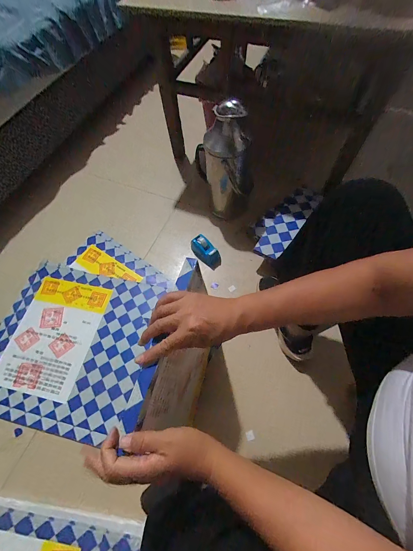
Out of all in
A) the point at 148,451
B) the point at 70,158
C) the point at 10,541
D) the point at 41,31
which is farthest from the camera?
the point at 70,158

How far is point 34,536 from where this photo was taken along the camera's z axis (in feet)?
1.882

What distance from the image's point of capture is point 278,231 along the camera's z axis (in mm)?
840

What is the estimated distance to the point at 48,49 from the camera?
975 mm

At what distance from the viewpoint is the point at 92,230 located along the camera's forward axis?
1168 millimetres

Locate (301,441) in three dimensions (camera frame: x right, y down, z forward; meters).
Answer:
(0.244, 0.425, 0.639)

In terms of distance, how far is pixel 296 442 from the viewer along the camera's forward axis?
2.097 feet

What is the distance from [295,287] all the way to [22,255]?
1157 millimetres

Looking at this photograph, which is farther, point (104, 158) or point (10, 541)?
point (104, 158)

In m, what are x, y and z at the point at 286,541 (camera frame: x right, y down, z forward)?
(0.080, 0.264, 0.248)

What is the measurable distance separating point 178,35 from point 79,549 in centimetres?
147.0

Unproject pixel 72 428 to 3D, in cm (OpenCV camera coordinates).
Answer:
(-36.6, 41.7, 68.0)

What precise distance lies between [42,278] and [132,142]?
720mm

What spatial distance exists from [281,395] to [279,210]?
59.2cm

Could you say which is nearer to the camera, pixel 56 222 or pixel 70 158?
pixel 56 222

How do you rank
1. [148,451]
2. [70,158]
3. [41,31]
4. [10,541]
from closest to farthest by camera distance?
[148,451]
[10,541]
[41,31]
[70,158]

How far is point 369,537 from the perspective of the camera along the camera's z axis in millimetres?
249

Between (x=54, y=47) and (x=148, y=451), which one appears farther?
(x=54, y=47)

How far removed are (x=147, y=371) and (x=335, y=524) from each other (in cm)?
26.6

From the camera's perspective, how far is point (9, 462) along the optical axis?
2.120 ft

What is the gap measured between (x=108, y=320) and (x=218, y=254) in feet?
1.410

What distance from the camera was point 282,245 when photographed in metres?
0.795

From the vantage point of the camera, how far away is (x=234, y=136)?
0.705 m
